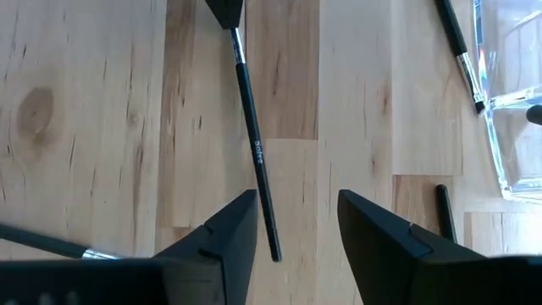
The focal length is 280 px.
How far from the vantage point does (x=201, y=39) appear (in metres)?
0.154

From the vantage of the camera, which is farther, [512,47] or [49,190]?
[512,47]

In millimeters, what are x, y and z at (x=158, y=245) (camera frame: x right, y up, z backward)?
(-62, -49, -145)

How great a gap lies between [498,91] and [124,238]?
0.231 meters

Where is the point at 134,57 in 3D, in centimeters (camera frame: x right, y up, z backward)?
(-7.9, 5.3, -15.1)

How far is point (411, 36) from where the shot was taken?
16.4 cm

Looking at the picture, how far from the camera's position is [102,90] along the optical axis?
0.148 meters

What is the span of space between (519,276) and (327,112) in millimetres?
127

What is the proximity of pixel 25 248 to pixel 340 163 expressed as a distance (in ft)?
0.562

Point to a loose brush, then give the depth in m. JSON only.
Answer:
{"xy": [255, 144], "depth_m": 0.150}

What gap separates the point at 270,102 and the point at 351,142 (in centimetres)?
5.1

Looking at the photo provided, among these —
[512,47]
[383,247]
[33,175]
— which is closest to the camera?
[383,247]

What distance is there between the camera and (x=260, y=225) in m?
0.149

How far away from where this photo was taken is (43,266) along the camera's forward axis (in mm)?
33

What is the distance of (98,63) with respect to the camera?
0.489ft

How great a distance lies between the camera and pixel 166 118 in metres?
0.150

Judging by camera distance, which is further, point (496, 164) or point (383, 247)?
point (496, 164)

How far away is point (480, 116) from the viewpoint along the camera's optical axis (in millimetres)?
163
